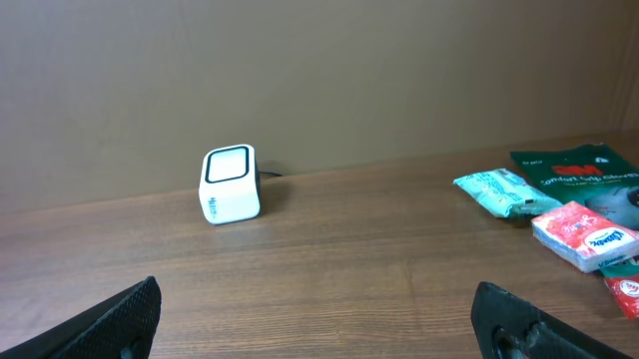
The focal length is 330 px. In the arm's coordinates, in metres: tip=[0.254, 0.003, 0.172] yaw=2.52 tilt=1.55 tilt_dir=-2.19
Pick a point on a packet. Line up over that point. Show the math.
Packet: at (497, 188)
Where the gripper would land: below the image
Gap right in the image ≈ 0.213 m
Gap up in the image ≈ 0.302 m
Image right, in the arm's axes = (cos(yaw), sin(yaw)) = (cos(2.52), sin(2.52)) = (-0.813, 0.582)
Image up, in the arm's axes = (-sin(yaw), cos(yaw)) = (-0.582, -0.813)
Move = gap right * image right + gap up * image up = 0.213 * (-0.813, 0.582) + 0.302 * (-0.582, -0.813) = (-0.349, -0.122) m
Target = tip + move = (0.254, 0.003) + (-0.349, -0.122) = (-0.095, -0.119) m
Length of the move = sqrt((-0.349)^2 + (-0.122)^2) = 0.370 m
Lined up before moving (within 0.02 m)? 0.370 >= 0.02, so no
